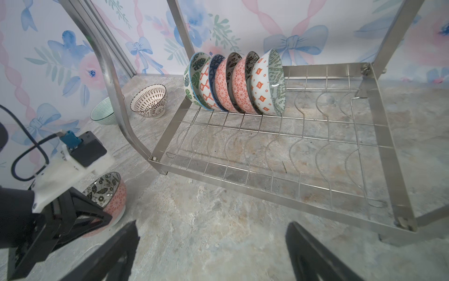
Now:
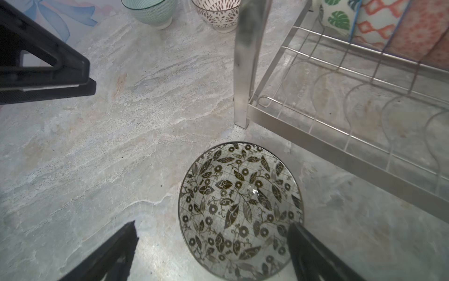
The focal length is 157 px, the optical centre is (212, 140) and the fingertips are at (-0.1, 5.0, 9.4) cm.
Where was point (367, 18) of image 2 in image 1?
[202, 92]
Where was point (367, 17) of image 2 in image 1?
[202, 92]
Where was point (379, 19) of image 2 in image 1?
[205, 91]
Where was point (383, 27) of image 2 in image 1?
[209, 95]
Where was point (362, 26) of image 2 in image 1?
[203, 96]
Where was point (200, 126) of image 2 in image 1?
[138, 181]
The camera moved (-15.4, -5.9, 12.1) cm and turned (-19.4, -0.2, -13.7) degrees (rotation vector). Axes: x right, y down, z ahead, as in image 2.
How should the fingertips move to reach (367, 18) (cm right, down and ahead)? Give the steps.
Match in image 1: (202, 92)
Lens distortion: small
Without the rotation = (202, 92) rotated by (19.4, 0.2, 13.7) degrees = (222, 24)
Disparity in x = 222 - 367 = -145 px
Pixels from centre = 222 - 212 = 10 px
Depth = (focal length * move right - pixels from centre * move ahead) / disparity = (157 * (-15.4) - 10 * 12.1) / (-145) = (-2417.8 - 121) / (-145) = -2538.8 / (-145) = 17.5 cm
Right of the camera: about 17.3 cm
Down from the camera: about -12.7 cm
From the fingertips = (right, down, depth) - fingertips = (17.3, -12.7, 17.5) - (-0.1, 5.0, 9.4) = (17.4, -17.7, 8.1) cm
Would the fingertips close on that exact spot? no
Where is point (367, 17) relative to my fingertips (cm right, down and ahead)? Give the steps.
Match in image 1: (202, 92)
Lens distortion: small
Without the rotation = (202, 92) rotated by (19.4, 0.2, 13.7) degrees = (222, 24)
Disparity in x = 222 - 367 = -145 px
Pixels from centre = 222 - 212 = 10 px
Depth = (focal length * move right - pixels from centre * move ahead) / disparity = (157 * (-15.4) - 10 * 12.1) / (-145) = (-2417.8 - 121) / (-145) = -2538.8 / (-145) = 17.5 cm
Right of the camera: about 17.3 cm
Down from the camera: about -12.7 cm
From the fingertips = (right, down, depth) - fingertips = (17.3, -12.7, 17.5) - (-0.1, 5.0, 9.4) = (17.4, -17.7, 8.1) cm
Would the fingertips close on that exact spot? no
